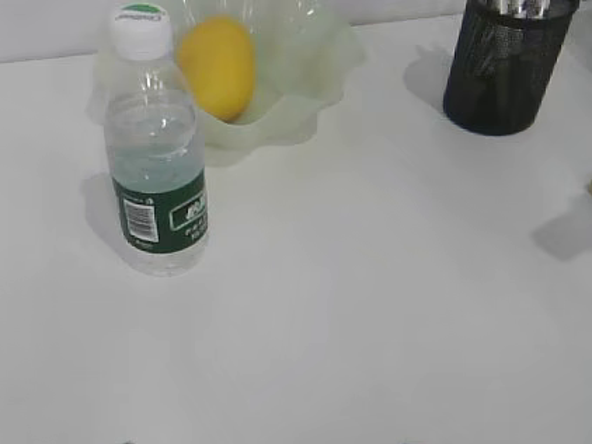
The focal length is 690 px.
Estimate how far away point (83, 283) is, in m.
0.472
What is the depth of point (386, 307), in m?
0.457
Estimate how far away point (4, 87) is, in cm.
62.3
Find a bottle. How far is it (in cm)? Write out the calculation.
Pixel: (152, 129)
Edges: (107, 145), (200, 133)
Size in pixels = √((200 − 107)² + (145 − 133)²) = 94 px
Real size ≈ 5.5 cm
Depth = focal length × real size / size in pixels = 690 × 5.5 / 94 = 40.4 cm
